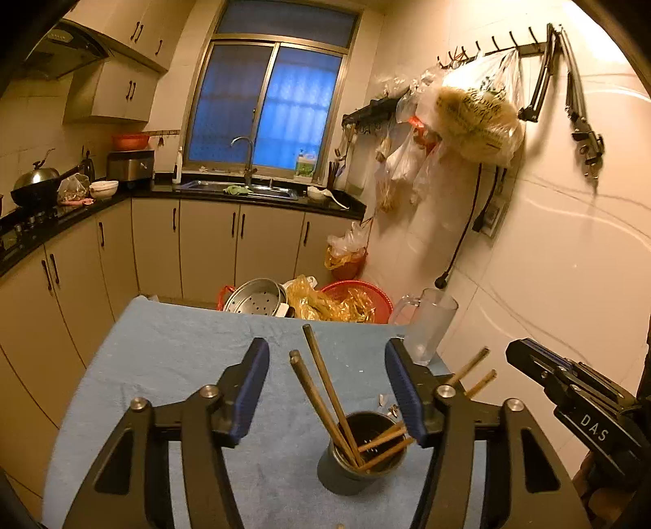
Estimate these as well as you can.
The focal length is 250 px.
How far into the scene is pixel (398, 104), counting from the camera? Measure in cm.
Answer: Maybe 70.8 cm.
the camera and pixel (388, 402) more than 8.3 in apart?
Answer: Yep.
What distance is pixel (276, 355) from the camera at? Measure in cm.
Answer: About 42.9 cm.
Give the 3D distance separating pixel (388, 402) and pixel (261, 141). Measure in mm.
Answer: Roughly 1939 mm in a straight line.
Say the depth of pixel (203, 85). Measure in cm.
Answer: Depth: 135.4 cm.
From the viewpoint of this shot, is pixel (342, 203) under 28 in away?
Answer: Nope.
